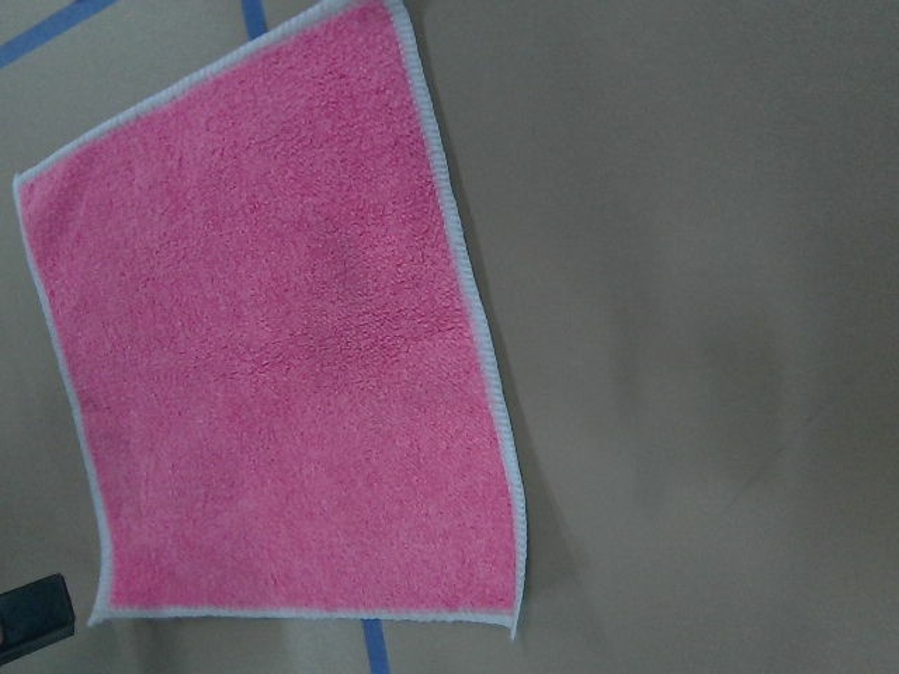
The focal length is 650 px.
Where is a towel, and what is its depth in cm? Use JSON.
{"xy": [247, 256], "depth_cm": 27.8}
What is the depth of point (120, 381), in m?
0.326
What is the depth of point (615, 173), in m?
0.209
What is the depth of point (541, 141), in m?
0.218
